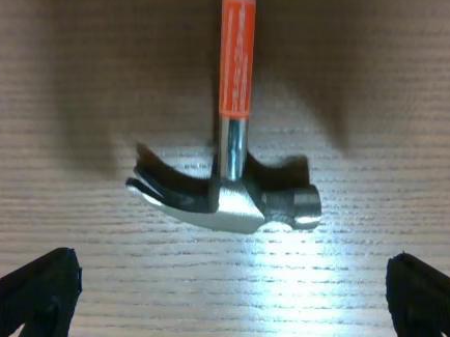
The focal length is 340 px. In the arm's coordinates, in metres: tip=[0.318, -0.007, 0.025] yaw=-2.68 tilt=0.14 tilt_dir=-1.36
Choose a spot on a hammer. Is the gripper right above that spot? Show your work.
Hammer: at (230, 202)
Spot straight below the gripper: (229, 227)
Error right in the picture ≈ 0.000 m
Error up in the picture ≈ 0.010 m
Picture right, in the arm's axes = (cos(yaw), sin(yaw)) = (cos(-2.68), sin(-2.68)) = (-0.895, -0.445)
Picture up, in the arm's axes = (-sin(yaw), cos(yaw)) = (0.445, -0.895)
Move = error right × picture right + error up × picture up = 0.000 × (-0.895, -0.445) + 0.010 × (0.445, -0.895) = (0.004, -0.009) m
Goal = tip + move = (0.318, -0.007) + (0.004, -0.009) = (0.322, -0.016) m
Length of the move = √(0.004² + (-0.009)²) = 0.010 m
Lined up (within 0.02 m)? 0.010 < 0.02, so yes
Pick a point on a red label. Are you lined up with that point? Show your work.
Red label: at (237, 32)
Spot straight below the gripper: (229, 227)
Error right in the picture ≈ 0.003 m
Error up in the picture ≈ 0.064 m
Picture right, in the arm's axes = (cos(yaw), sin(yaw)) = (cos(-2.68), sin(-2.68)) = (-0.895, -0.445)
Picture up, in the arm's axes = (-sin(yaw), cos(yaw)) = (0.445, -0.895)
Move = error right × picture right + error up × picture up = 0.003 × (-0.895, -0.445) + 0.064 × (0.445, -0.895) = (0.026, -0.059) m
Goal = tip + move = (0.318, -0.007) + (0.026, -0.059) = (0.344, -0.066) m
Length of the move = √(0.026² + (-0.059)²) = 0.064 m
Lined up (within 0.02 m)? 0.064 ≥ 0.02, so no
